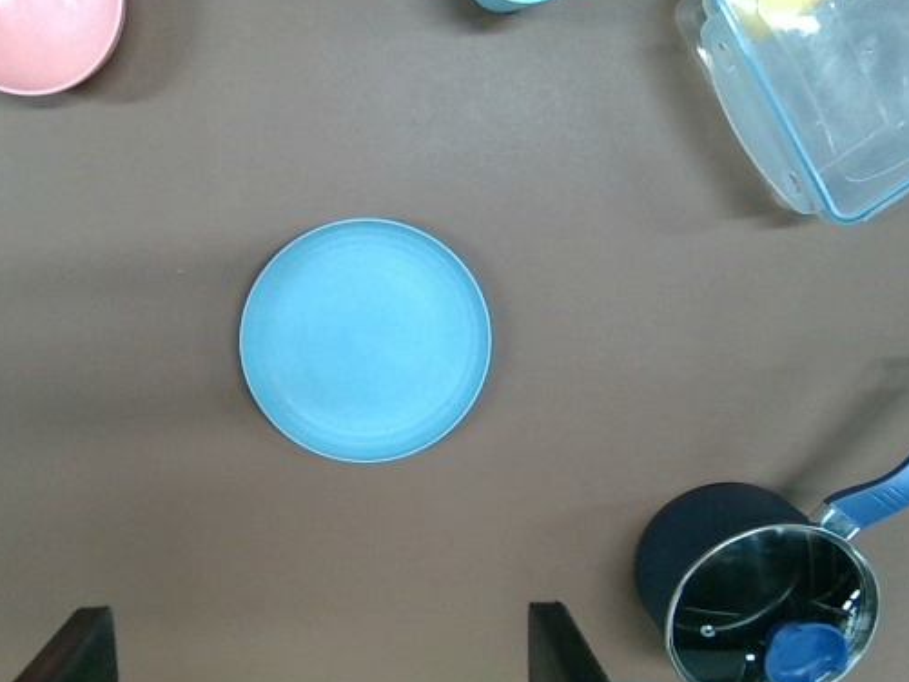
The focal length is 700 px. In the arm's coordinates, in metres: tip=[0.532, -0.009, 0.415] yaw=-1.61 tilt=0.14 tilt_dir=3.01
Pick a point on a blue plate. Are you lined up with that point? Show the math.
Blue plate: pixel (363, 320)
Spot straight below the gripper: (358, 298)
Gap right in the picture: about 0.004 m
Gap up in the picture: about -0.018 m
Picture right, in the arm's axes = (cos(yaw), sin(yaw)) = (cos(-1.61), sin(-1.61)) = (-0.039, -0.999)
Picture up, in the arm's axes = (-sin(yaw), cos(yaw)) = (0.999, -0.039)
Move = gap right * picture right + gap up * picture up = 0.004 * (-0.039, -0.999) + (-0.018) * (0.999, -0.039) = (-0.018, -0.003) m
Target = tip + move = (0.532, -0.009) + (-0.018, -0.003) = (0.514, -0.012) m
Length of the move = sqrt((-0.018)^2 + (-0.003)^2) = 0.018 m
Lined up (within 0.02 m)? 0.018 < 0.02, so yes
